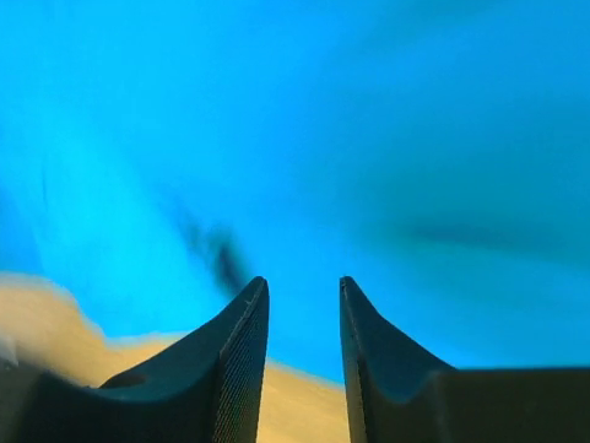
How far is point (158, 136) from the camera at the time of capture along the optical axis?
22.1 centimetres

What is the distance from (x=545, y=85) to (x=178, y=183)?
16.0 cm

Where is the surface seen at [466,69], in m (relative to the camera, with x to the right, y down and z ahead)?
(0.050, -0.044, 0.136)

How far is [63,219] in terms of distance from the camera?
0.301 meters

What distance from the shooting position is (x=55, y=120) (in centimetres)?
25.7

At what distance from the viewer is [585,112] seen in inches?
4.91

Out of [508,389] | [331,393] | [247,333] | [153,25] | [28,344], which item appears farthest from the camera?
[28,344]

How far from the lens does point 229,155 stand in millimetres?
202

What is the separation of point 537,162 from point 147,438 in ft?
0.423

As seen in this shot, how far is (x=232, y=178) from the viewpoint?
20.8 centimetres

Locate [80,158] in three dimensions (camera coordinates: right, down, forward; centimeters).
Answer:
(-11.4, -3.3, 26.2)

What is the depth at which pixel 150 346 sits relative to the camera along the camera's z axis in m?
0.327

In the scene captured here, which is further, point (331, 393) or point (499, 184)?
point (331, 393)

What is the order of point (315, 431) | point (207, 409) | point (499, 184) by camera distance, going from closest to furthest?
point (207, 409), point (499, 184), point (315, 431)

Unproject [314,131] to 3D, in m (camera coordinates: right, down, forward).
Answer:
(0.007, -0.032, 0.174)

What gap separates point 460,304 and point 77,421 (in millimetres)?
156

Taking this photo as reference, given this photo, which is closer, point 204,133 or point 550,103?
point 550,103

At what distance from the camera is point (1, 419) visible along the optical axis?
0.034 meters

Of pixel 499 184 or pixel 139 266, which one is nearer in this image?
pixel 499 184

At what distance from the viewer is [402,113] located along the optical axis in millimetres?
153

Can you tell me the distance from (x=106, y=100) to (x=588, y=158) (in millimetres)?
200

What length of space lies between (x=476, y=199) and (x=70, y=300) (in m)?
0.306
